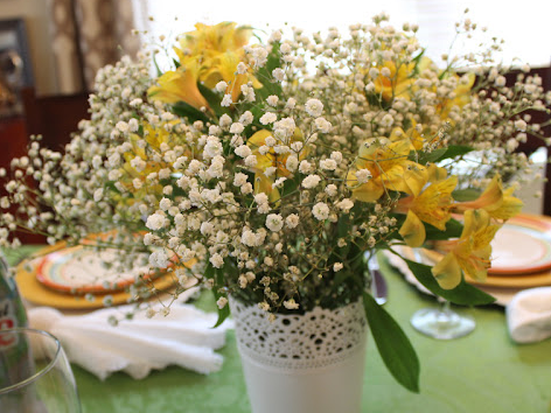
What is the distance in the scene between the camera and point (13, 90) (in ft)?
8.85

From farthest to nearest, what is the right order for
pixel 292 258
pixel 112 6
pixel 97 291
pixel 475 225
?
pixel 112 6 > pixel 97 291 > pixel 292 258 > pixel 475 225

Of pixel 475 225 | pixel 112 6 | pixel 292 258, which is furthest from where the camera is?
pixel 112 6

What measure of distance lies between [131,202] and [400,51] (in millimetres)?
288

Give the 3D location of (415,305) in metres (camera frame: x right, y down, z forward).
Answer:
(0.21, 0.15, 0.87)

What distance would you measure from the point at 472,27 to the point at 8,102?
8.20ft

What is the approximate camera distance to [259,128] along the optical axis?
0.50 metres

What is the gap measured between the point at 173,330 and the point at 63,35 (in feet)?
6.83

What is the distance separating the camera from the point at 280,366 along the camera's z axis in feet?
1.83

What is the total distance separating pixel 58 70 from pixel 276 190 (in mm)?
2386

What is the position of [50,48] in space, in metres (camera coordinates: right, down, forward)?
(-1.05, -0.73, 2.76)

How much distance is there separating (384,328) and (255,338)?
12cm

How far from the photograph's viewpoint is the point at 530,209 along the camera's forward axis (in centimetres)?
262

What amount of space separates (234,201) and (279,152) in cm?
5

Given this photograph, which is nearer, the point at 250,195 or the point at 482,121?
the point at 250,195

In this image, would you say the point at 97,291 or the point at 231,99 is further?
the point at 97,291

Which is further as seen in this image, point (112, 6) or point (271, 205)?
point (112, 6)

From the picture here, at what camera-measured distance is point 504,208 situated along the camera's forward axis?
18.4 inches

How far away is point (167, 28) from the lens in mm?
2617

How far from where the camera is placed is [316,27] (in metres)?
2.56

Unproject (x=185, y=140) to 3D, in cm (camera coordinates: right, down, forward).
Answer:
(-8, -6, 52)

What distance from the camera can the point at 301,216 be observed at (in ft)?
1.57

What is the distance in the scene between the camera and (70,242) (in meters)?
0.57
